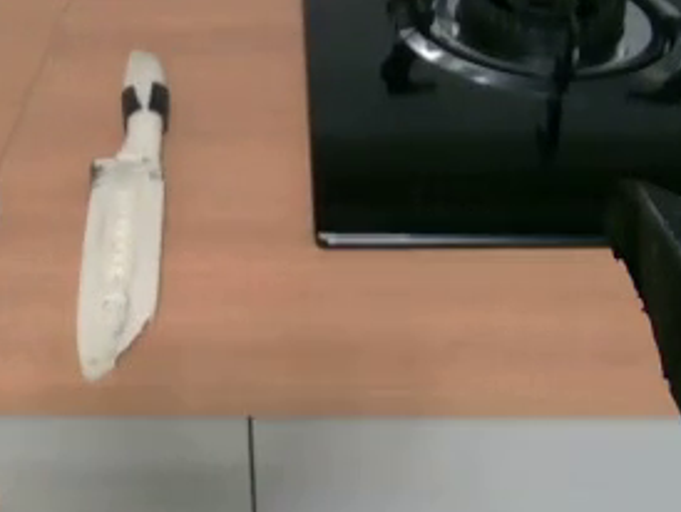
Edge to edge, the white knife @ (120, 267) spans 39 millimetres.
